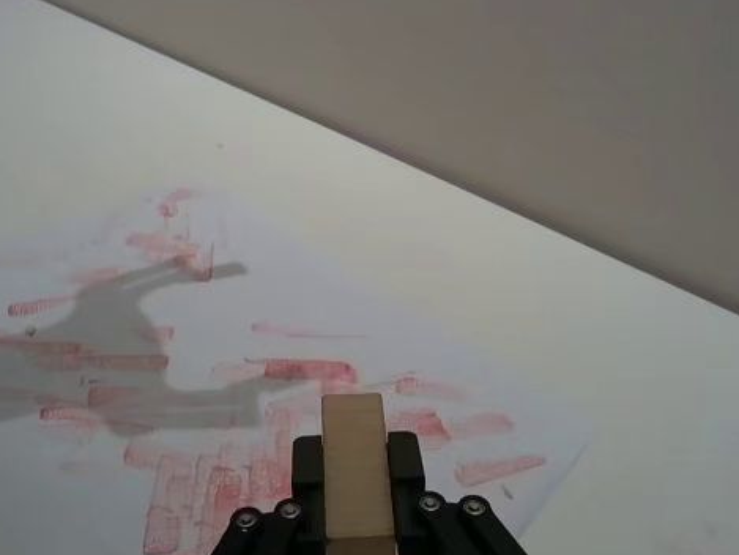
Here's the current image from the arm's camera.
How far away does the point at (517,281) sit from the point where this was shot?
1) 25.8 centimetres 2) 37.2 centimetres
2)
How far away does the white desk located at (25,89) sit from the point where this was shot?
1) 22.8 centimetres 2) 48.5 centimetres
2)
How far away does the point at (112,510) sit from the point where this was shot?
1) 11.4 centimetres 2) 41.7 centimetres 3) 79.6 centimetres 4) 21.8 centimetres
4)
How far away does the point at (159,152) sit from the point where this was shot?
1) 6.5 centimetres 2) 12.3 centimetres 3) 23.0 centimetres 4) 43.2 centimetres
4)
How far away does the stamp located at (356,491) sit from the point where this was shot?
1) 15.0 centimetres 2) 22.0 centimetres
1)
How far away does the point at (396,267) sit from the point where this was shot?
1) 61.8 centimetres 2) 36.4 centimetres
2)
Between the point at (522,366) and the point at (695,322), which is nearer the lens?
1) the point at (522,366) 2) the point at (695,322)
1)
Estimate the distance between the camera and the point at (667,226).
1) 39.9 centimetres 2) 18.5 centimetres 3) 8.6 centimetres
1)
